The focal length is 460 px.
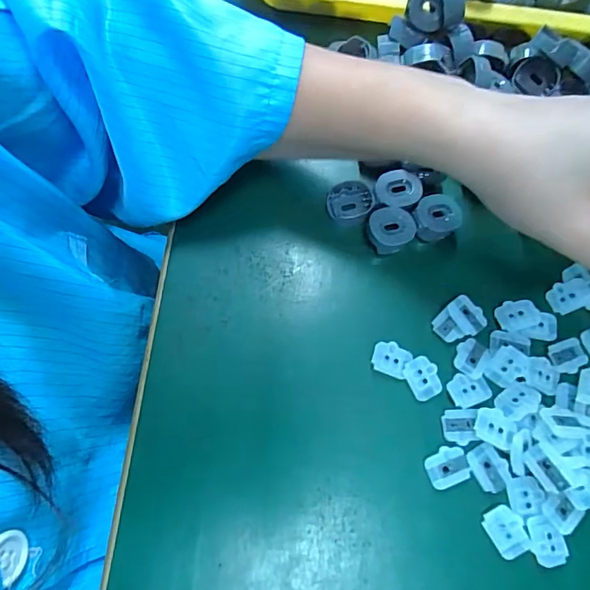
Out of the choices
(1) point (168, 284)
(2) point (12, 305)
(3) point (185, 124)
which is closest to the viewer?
(2) point (12, 305)

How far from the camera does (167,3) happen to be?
0.675ft

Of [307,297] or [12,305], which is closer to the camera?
[12,305]

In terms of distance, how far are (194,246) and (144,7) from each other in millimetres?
126

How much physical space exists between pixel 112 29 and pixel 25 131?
0.214 feet

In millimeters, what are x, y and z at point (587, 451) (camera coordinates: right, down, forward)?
(149, 79, 242)

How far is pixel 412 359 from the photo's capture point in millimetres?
257

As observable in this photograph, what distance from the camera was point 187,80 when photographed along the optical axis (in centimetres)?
21.7

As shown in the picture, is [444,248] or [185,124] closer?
[185,124]

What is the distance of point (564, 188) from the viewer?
0.190 meters

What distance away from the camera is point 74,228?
0.245 m

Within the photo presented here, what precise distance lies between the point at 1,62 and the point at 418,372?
0.241m

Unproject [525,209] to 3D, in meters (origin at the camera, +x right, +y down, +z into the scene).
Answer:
(0.101, -0.038, 0.202)

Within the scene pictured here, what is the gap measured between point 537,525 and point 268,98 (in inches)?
9.64

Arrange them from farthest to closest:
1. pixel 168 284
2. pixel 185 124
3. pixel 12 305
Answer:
pixel 168 284, pixel 185 124, pixel 12 305

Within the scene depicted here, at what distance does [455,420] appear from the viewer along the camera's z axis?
0.249 metres

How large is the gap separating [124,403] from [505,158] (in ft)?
0.769

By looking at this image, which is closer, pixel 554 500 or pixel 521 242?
pixel 554 500

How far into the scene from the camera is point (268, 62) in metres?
0.211

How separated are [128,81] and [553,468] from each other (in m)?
0.281

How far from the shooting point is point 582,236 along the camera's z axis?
0.197m

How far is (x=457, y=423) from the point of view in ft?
0.815

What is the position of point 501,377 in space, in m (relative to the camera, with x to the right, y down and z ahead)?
(0.113, 0.045, 0.257)
